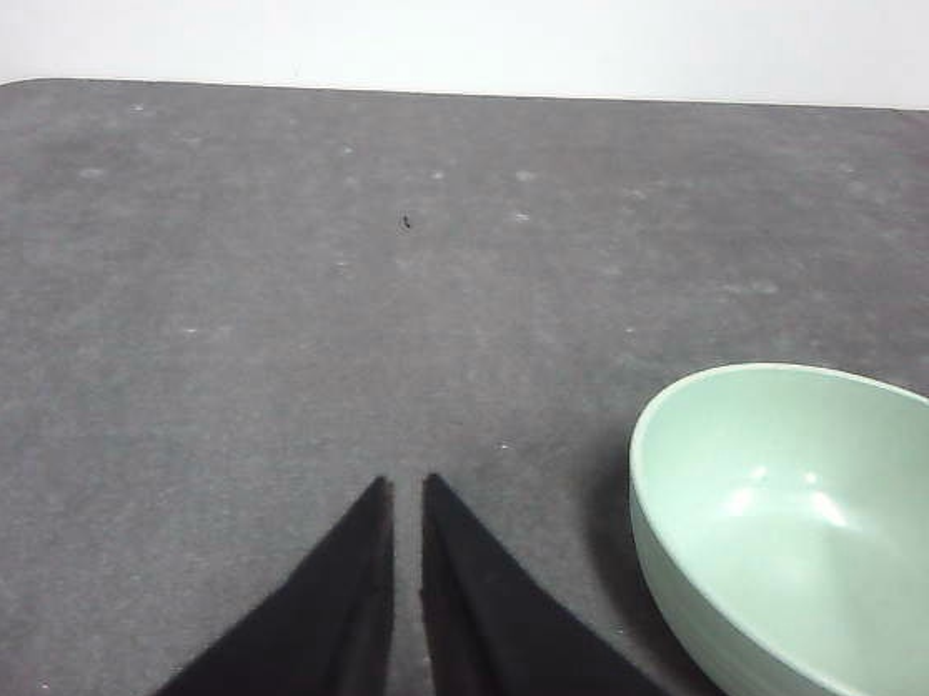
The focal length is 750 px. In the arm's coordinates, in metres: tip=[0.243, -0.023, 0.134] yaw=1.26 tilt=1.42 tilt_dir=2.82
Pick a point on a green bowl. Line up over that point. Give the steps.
Green bowl: at (788, 535)
Going straight down, the gripper lands: below the picture
Gap right in the picture ≈ 0.138 m
Gap up in the picture ≈ 0.105 m
Picture right, in the arm's axes = (cos(yaw), sin(yaw)) = (cos(1.26), sin(1.26)) = (0.306, 0.952)
Picture up, in the arm's axes = (-sin(yaw), cos(yaw)) = (-0.952, 0.306)
Move = gap right · picture right + gap up · picture up = 0.138 · (0.306, 0.952) + 0.105 · (-0.952, 0.306) = (-0.058, 0.164) m
New position = tip + move = (0.243, -0.023) + (-0.058, 0.164) = (0.185, 0.141) m
Length of the move = √((-0.058)² + 0.164²) = 0.174 m
Lined up before the move (within 0.02 m)? 0.174 ≥ 0.02, so no
